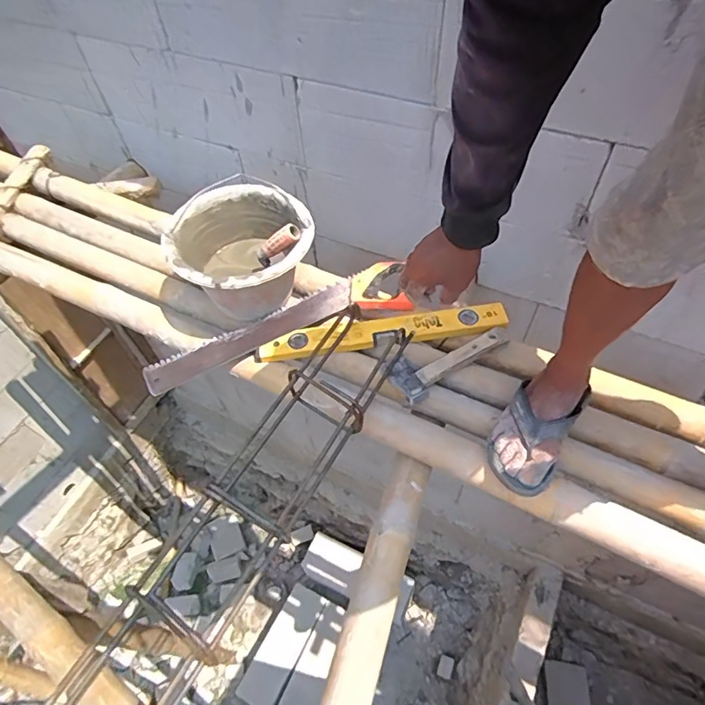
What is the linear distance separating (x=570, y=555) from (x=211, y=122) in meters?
2.278

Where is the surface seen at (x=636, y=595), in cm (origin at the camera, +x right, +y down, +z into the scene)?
(129.2, 110.4, 217.4)

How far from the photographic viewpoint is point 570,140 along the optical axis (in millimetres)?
808

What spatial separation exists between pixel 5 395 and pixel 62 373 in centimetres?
28.5

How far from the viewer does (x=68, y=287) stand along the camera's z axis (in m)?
1.083

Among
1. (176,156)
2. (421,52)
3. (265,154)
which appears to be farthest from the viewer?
(176,156)

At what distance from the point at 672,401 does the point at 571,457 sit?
202 mm

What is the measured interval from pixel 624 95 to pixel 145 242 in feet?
3.189

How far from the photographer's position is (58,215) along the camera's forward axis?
3.833 ft

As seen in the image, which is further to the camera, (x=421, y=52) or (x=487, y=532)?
(x=487, y=532)

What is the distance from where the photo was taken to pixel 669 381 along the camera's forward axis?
3.506 ft

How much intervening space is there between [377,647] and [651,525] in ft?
1.410

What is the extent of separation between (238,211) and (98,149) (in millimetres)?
930

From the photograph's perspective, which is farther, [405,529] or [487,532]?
[487,532]

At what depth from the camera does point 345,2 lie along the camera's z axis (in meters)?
0.784

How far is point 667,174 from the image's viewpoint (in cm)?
39.8

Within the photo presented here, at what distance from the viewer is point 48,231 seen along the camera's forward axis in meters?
1.146

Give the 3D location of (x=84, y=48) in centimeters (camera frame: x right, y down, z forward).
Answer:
(-68.1, -77.2, 121.2)

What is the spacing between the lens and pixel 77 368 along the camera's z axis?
2551 millimetres

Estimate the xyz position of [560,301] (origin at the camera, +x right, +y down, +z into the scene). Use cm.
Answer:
(47.0, -11.6, 108.0)

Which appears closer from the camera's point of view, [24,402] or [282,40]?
[282,40]

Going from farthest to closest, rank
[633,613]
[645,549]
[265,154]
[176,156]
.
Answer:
[633,613], [176,156], [265,154], [645,549]

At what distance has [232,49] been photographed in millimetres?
961
